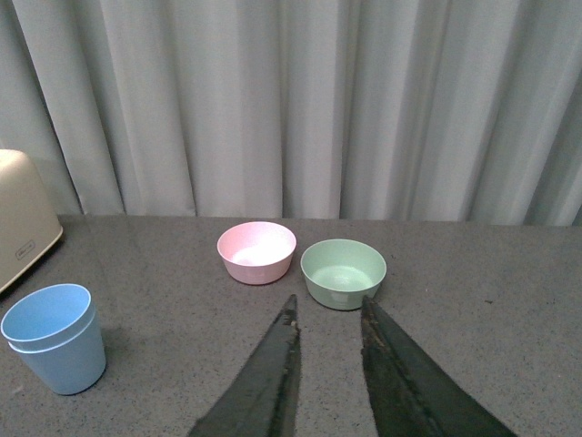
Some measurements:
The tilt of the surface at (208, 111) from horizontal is 88 deg.
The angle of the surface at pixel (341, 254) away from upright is 22 deg.
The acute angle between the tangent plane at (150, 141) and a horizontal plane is 81 deg.
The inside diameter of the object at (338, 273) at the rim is 113mm.
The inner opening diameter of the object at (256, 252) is 119mm.
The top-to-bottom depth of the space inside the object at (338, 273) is 44mm.
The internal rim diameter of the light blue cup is 70mm.
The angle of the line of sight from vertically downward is 61 deg.
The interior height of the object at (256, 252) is 46mm.
